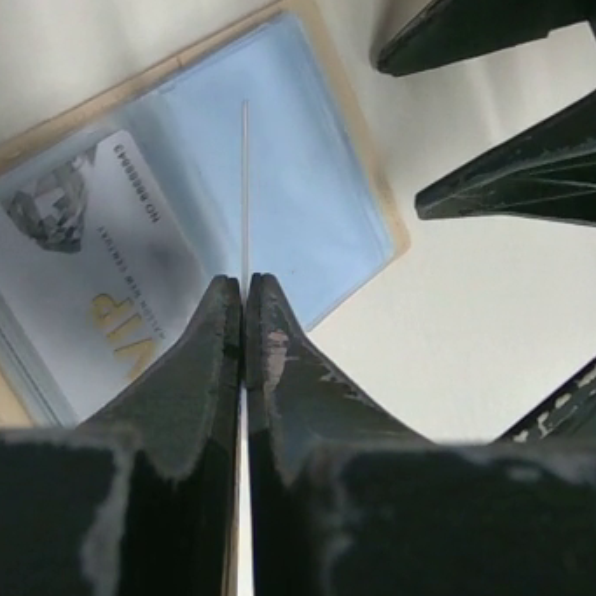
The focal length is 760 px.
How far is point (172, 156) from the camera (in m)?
0.229
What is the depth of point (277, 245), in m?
0.252
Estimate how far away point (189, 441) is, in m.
0.070
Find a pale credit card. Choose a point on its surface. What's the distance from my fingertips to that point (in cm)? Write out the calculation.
Where the fingertips would meet: at (245, 289), depth ≈ 14.9 cm
Pale credit card: at (91, 266), depth ≈ 20.8 cm
Forward = object depth − fingertip depth = 20.8 − 14.9 = 5.9 cm
Right of the fingertips ≈ -4.3 cm
Down from the fingertips ≈ 0.1 cm
Total distance = √(forward² + right² + down²) = √(5.9² + (-4.3)² + 0.1²) = 7.3 cm
